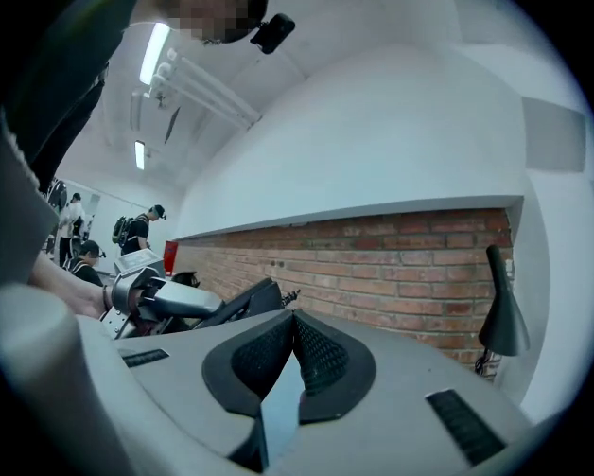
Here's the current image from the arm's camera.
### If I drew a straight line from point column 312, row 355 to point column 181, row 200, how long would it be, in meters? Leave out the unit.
4.88

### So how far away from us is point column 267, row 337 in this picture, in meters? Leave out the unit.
0.07

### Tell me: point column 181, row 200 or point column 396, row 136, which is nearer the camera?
point column 396, row 136

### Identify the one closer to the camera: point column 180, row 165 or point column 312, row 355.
point column 312, row 355

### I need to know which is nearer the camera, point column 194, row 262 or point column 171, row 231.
point column 194, row 262

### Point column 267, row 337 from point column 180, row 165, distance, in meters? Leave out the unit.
4.25

